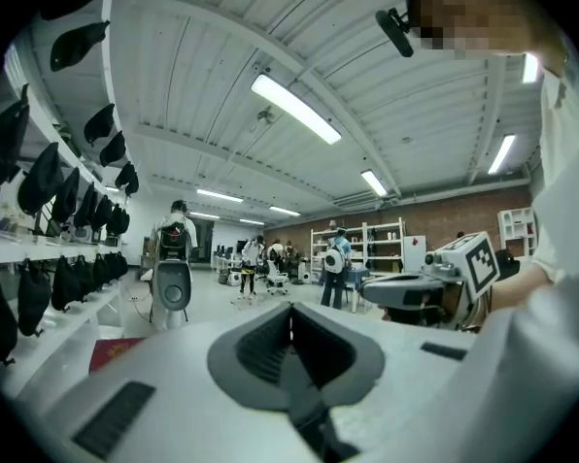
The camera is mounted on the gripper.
How far away does point (293, 113) sit from the point where this was shot in m? Use a full sentence.
The distance between the camera and point (293, 113) comes out to 1.29 m.
Pick the farther one: point (197, 170) or point (226, 308). Use a full sentence.
Comparing point (226, 308) and point (197, 170), the more distant object is point (197, 170).
Is point (219, 234) out past 4 m from the camera?
Yes
the depth at point (199, 186) in m? Use a full sentence.
Relative to the camera, point (199, 186) sits at a depth of 3.80 m.
How far apart, point to point, are point (219, 234) and point (293, 113) in m? Use a full sentence.
The distance separating point (219, 234) and point (293, 113) is roughly 4.90 m.
How far back from the lens is point (334, 171) in m? Use a full sentence.
From the viewpoint of this photo, point (334, 171) is 3.07 m away.
